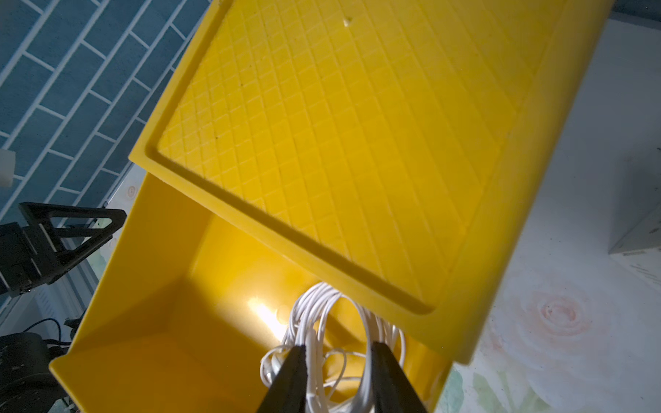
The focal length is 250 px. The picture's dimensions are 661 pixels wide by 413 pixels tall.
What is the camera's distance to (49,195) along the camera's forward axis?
483mm

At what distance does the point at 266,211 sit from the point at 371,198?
45 millimetres

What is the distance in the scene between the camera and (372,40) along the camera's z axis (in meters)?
0.110

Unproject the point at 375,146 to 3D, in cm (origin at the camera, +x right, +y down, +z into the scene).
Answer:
(1.8, -2.2, 9.7)

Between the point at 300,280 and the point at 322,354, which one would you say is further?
the point at 300,280

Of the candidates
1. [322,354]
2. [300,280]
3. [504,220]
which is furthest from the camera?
[300,280]

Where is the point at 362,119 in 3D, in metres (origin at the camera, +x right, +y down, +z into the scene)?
(0.013, -0.033, 0.102)

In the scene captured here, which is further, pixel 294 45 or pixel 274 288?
pixel 274 288

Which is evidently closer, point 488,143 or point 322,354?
point 488,143

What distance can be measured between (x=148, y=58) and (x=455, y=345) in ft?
2.192

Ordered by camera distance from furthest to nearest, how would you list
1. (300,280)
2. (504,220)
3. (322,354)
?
(300,280), (322,354), (504,220)

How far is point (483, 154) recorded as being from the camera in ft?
0.272

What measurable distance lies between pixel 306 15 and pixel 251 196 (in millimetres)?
89

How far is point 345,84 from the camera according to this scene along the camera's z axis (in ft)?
0.356

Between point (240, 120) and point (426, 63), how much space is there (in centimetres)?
8.7

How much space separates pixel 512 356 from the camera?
0.240 meters

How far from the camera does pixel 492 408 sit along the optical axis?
0.235m

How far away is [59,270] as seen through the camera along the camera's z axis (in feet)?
0.766

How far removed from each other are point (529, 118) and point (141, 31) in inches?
25.26

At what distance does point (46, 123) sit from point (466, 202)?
2.166 feet

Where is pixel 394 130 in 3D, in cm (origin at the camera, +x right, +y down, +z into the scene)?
(2.5, -2.7, 9.6)

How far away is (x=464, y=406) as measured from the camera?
0.243 m

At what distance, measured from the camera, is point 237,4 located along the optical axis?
144 millimetres
